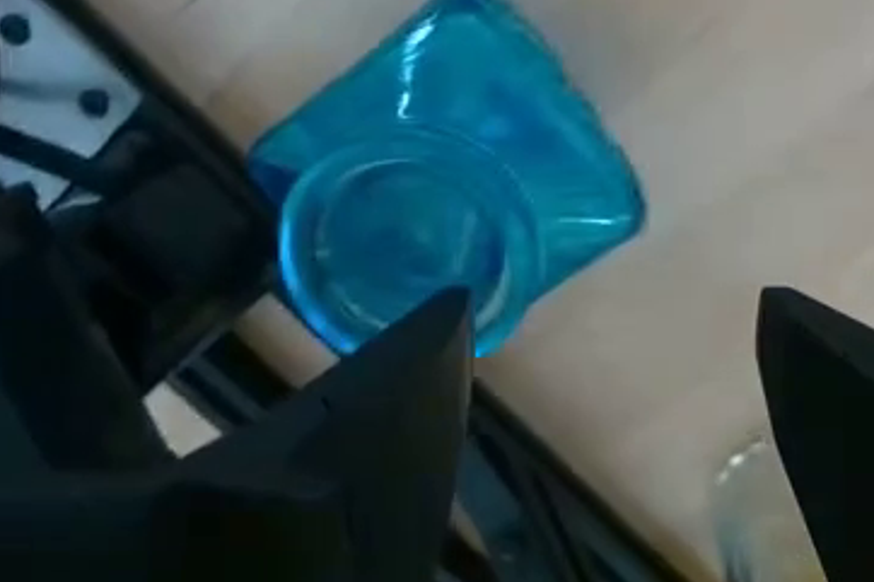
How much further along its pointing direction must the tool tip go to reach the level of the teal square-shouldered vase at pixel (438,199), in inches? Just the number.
1.4
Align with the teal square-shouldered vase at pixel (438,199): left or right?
left
